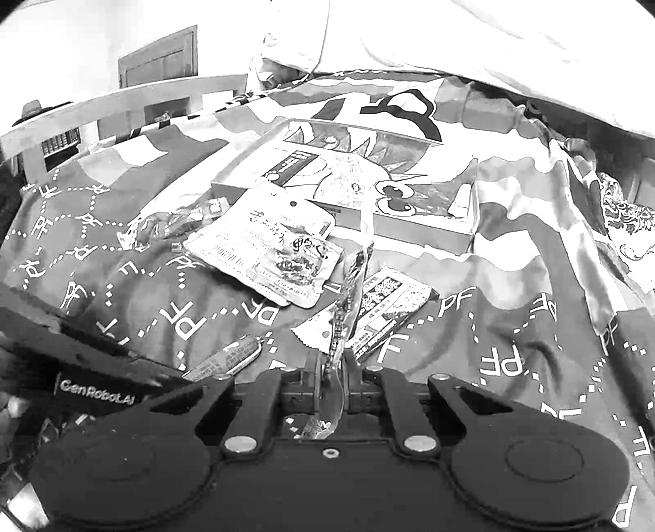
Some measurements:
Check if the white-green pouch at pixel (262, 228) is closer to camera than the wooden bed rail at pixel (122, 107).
yes
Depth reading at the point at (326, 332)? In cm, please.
Approximately 21.4 cm.
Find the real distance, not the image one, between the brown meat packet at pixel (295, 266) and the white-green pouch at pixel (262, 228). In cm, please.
They're about 6.2 cm apart.
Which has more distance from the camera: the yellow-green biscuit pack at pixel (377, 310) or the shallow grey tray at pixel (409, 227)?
That's the shallow grey tray.
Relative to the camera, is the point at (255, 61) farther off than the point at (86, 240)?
yes
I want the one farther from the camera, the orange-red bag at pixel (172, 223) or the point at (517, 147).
The point at (517, 147).
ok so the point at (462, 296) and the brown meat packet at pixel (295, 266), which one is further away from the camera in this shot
That would be the brown meat packet at pixel (295, 266).
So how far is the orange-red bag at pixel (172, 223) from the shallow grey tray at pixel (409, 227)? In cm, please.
Around 25.8 cm.
